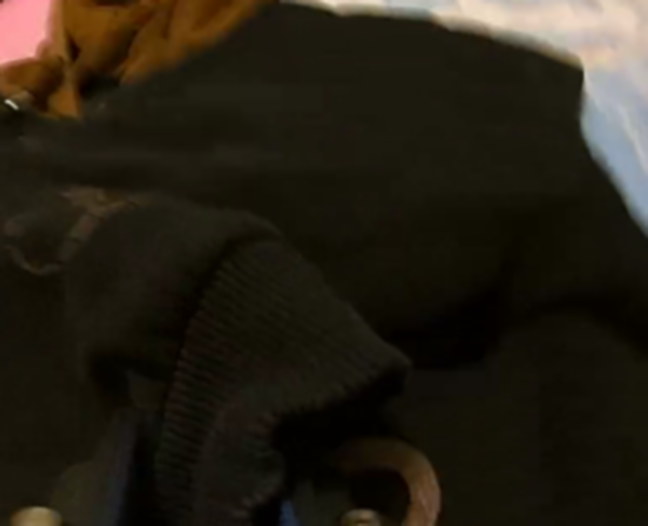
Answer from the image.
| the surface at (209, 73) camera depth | 0.230 m |
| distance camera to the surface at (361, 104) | 0.194 m |
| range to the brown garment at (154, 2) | 0.265 m |
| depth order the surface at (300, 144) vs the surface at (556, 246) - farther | the surface at (300, 144) |
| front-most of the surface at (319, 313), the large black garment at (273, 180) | the surface at (319, 313) |
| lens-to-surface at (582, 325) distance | 0.130 m |
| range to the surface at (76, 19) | 0.297 m |
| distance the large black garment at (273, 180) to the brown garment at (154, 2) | 0.176 m |
